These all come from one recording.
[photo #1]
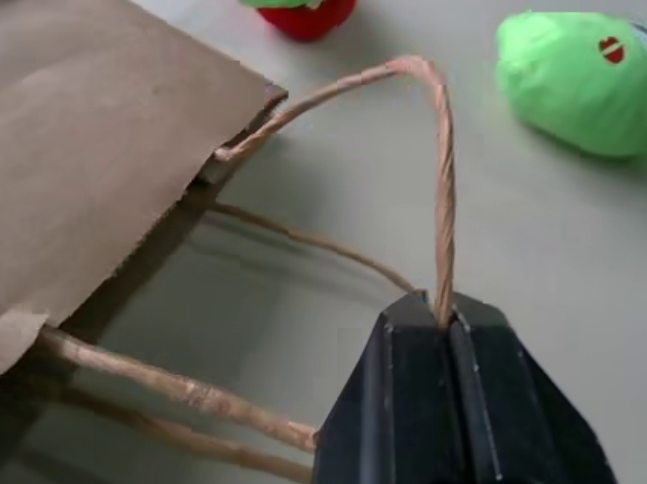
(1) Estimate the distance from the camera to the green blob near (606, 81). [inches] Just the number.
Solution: 9.2
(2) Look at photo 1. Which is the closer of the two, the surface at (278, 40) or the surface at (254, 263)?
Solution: surface at (254, 263)
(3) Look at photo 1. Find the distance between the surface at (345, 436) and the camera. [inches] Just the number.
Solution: 2.6
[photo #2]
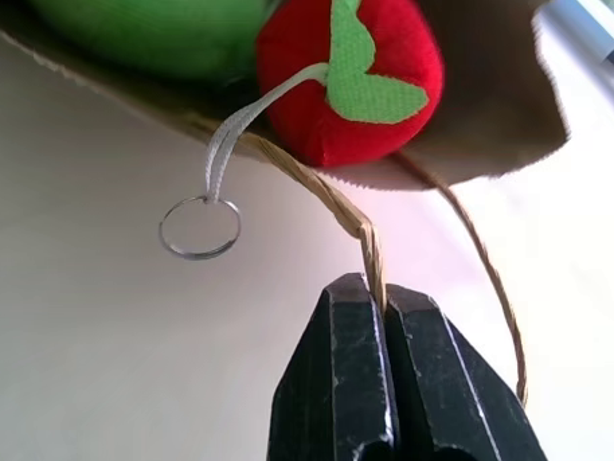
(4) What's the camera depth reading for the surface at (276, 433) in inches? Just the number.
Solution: 2.4
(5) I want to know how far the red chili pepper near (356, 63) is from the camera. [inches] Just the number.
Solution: 4.4
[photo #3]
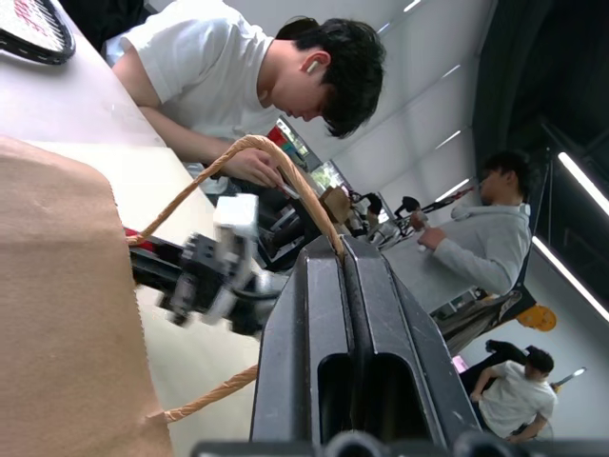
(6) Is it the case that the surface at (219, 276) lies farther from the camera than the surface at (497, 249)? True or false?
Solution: false
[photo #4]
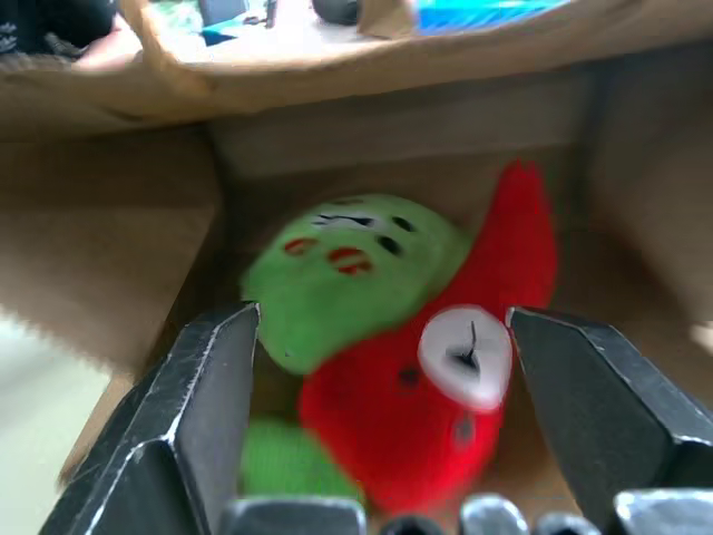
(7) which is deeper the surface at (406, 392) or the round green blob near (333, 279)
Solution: round green blob near (333, 279)
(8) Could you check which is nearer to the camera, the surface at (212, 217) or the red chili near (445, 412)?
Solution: red chili near (445, 412)
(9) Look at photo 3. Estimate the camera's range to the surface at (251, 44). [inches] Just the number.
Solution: 31.8
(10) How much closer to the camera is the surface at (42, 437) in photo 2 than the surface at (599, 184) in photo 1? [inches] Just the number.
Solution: 4.6
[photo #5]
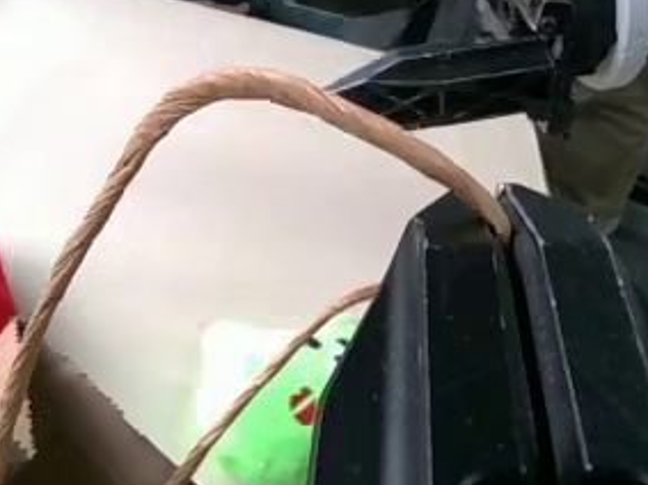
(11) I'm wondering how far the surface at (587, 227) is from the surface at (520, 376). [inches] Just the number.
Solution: 0.8
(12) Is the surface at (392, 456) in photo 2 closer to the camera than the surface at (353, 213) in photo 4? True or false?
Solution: true
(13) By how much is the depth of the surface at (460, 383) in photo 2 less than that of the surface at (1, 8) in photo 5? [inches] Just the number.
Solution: 22.5
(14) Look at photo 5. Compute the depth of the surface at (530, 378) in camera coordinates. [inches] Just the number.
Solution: 2.6
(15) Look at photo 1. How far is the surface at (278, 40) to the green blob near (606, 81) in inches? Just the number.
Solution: 5.4
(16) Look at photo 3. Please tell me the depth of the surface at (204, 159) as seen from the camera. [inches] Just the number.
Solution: 33.5
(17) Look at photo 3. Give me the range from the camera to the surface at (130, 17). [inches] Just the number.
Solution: 33.0
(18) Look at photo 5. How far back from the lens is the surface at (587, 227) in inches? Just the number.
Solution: 3.2
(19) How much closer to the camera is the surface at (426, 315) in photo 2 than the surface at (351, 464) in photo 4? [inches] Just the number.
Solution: 1.8
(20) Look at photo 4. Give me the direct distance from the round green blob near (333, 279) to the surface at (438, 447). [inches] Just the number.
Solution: 2.7
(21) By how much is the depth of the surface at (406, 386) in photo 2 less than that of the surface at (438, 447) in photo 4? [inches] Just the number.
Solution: 2.1
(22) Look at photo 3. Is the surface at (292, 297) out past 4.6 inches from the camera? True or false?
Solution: false
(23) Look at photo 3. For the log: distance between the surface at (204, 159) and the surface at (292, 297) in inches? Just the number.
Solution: 32.7
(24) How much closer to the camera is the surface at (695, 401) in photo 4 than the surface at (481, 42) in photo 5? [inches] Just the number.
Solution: 9.8
